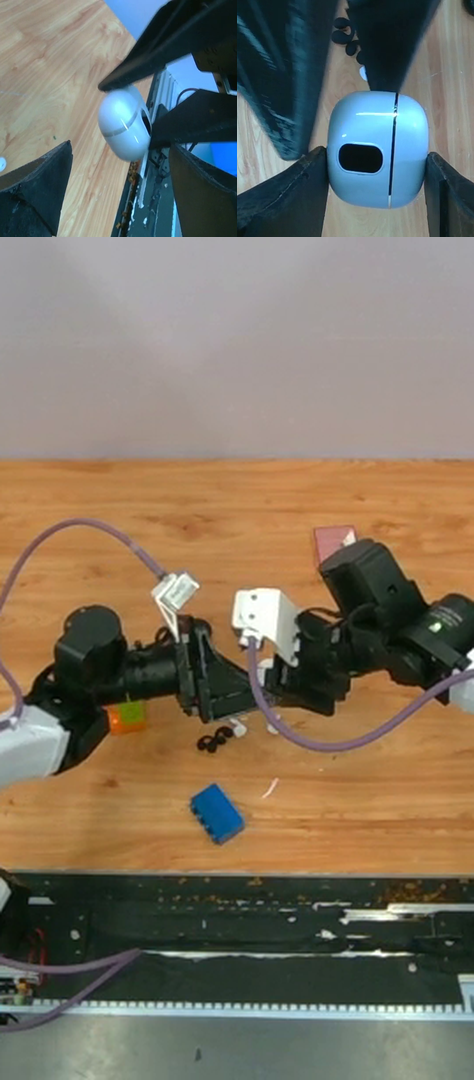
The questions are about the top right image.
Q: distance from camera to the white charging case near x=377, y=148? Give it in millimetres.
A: 125 mm
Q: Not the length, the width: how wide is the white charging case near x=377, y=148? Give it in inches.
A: 1.7 in
